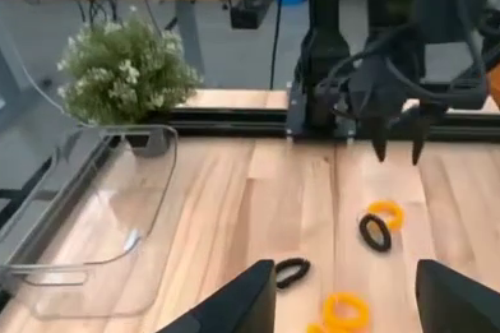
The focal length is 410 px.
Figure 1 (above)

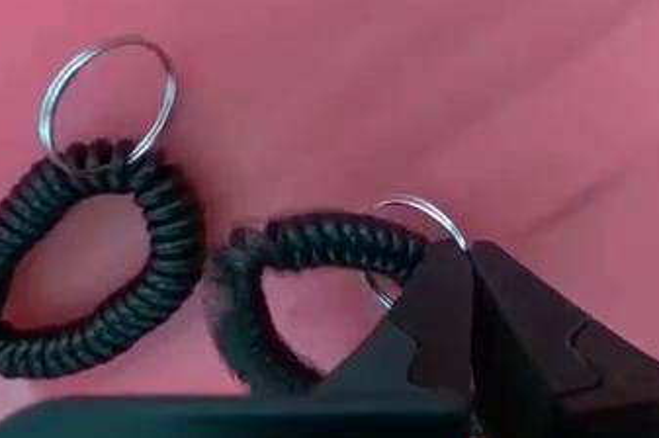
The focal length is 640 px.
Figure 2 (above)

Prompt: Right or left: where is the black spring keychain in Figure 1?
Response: right

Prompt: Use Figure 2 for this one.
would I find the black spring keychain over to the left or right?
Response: left

